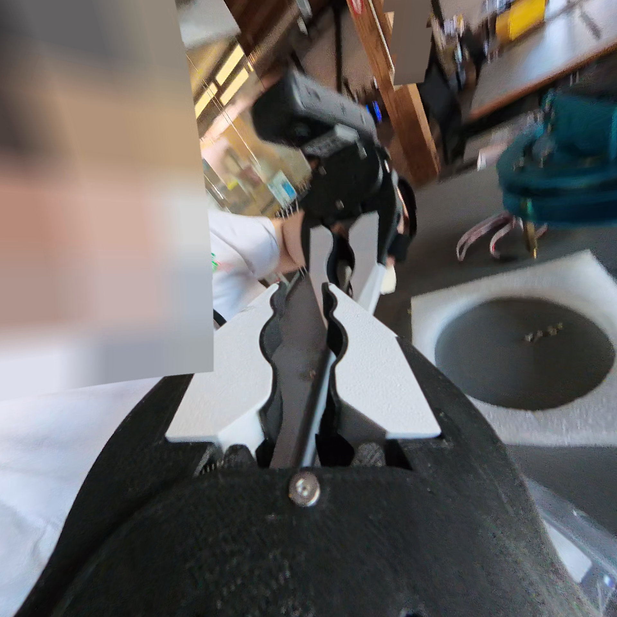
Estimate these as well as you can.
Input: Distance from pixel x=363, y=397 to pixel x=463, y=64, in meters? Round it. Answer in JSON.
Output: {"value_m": 4.05}
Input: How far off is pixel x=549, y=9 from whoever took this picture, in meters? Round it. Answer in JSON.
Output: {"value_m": 2.18}
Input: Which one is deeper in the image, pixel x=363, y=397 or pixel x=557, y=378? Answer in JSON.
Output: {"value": "pixel x=557, y=378"}
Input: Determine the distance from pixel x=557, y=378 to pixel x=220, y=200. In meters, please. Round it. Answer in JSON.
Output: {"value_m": 3.70}
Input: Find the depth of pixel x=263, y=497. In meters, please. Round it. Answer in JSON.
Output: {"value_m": 0.05}
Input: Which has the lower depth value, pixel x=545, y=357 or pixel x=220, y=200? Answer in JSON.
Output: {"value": "pixel x=545, y=357"}
